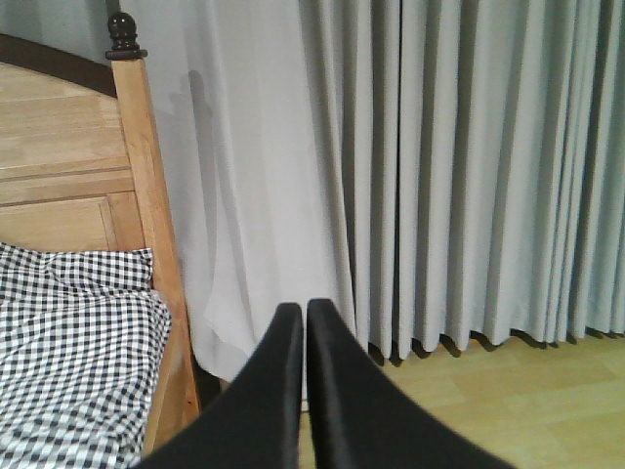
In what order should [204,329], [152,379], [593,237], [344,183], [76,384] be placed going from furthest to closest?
[593,237] → [344,183] → [204,329] → [152,379] → [76,384]

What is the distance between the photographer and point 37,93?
1.057m

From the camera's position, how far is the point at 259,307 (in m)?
1.303

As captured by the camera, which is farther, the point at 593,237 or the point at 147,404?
the point at 593,237

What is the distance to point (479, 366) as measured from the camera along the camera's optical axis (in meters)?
1.624

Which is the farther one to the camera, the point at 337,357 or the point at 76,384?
the point at 76,384

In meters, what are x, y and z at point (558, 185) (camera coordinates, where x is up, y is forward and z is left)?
(0.088, 1.513, -0.784)

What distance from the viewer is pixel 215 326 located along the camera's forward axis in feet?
4.325

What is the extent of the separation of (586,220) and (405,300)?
627mm

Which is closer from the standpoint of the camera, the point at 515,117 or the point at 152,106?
the point at 152,106

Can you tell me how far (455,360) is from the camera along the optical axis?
1.665 metres

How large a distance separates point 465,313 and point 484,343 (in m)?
0.207

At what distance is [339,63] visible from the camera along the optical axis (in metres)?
1.320

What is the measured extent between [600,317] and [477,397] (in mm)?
574

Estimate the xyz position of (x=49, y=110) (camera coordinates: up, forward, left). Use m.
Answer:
(0.225, 1.071, 0.556)

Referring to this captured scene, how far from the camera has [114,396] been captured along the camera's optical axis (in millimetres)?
794

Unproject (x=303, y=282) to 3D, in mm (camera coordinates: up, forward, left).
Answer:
(-191, 1344, 1)

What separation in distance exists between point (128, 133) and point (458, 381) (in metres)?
1.230

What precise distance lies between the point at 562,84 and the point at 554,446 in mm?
1006

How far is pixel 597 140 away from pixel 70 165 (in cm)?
147.3

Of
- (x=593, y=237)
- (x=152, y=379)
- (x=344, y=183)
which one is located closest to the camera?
(x=152, y=379)

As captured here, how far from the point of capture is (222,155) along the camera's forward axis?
1220 millimetres

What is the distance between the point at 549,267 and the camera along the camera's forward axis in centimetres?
159.1
